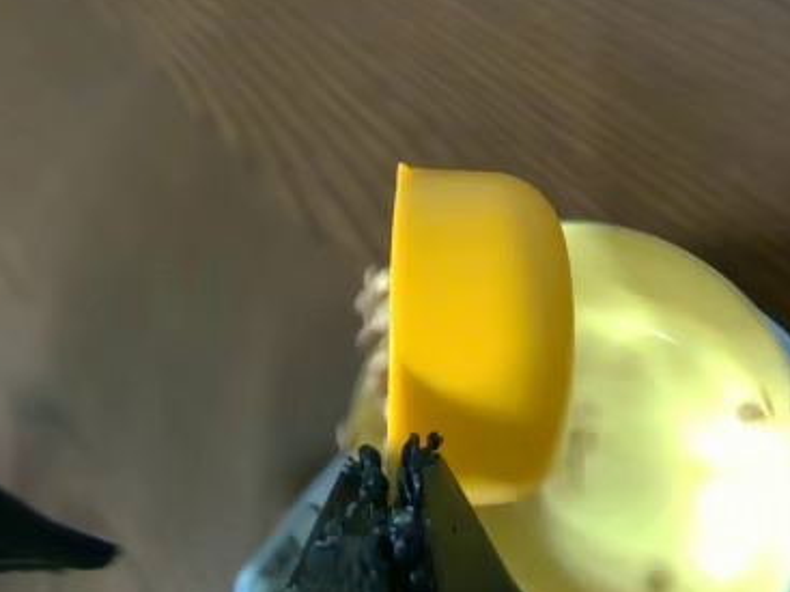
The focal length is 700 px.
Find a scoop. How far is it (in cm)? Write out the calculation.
Location: (481, 304)
Opposite edges: (391, 334), (574, 338)
Size in pixels = √((574 − 391)² + (338 − 334)²) = 183 px
Physical size ≈ 3.0 cm
Distance from the camera = focal length × physical size / size in pixels = 700 × 3.0 / 183 = 11.5 cm
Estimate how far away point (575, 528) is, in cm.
20.5
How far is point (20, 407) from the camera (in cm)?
45.7
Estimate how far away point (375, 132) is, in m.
0.367
